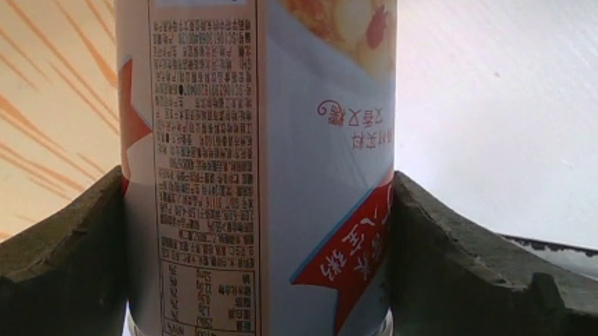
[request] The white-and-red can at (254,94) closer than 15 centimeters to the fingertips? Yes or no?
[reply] Yes
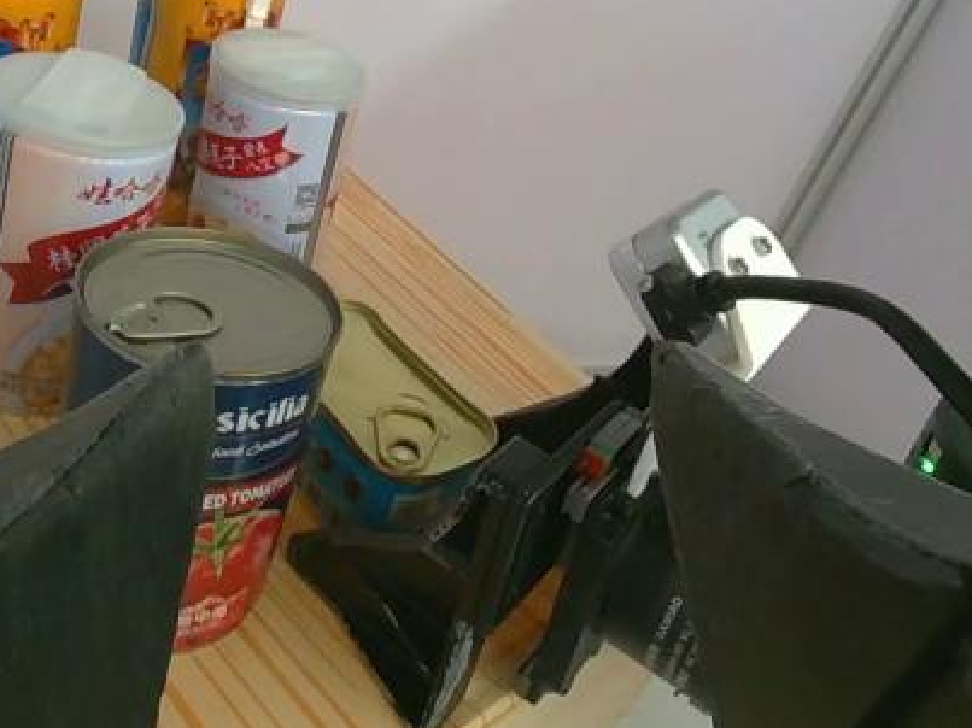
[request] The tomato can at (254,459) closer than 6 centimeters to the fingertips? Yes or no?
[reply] No
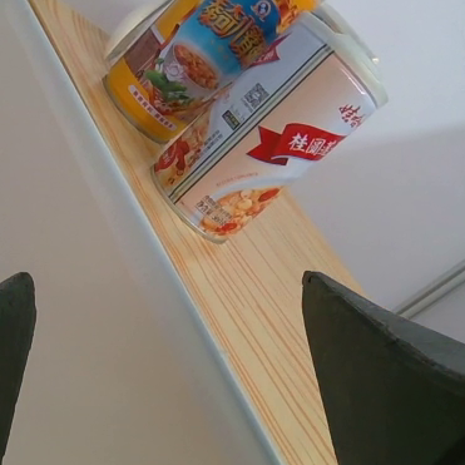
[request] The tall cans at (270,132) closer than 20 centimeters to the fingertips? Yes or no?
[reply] Yes
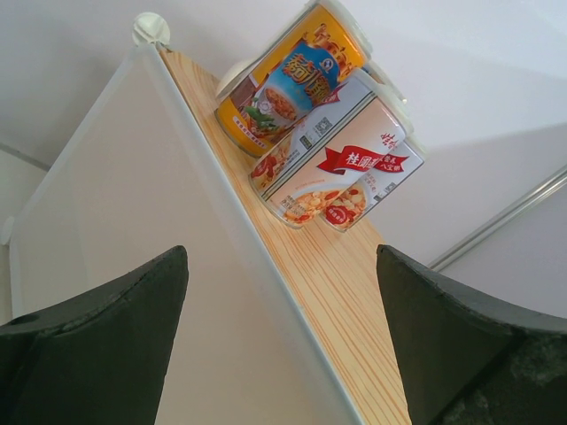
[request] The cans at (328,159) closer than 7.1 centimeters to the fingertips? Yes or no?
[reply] No
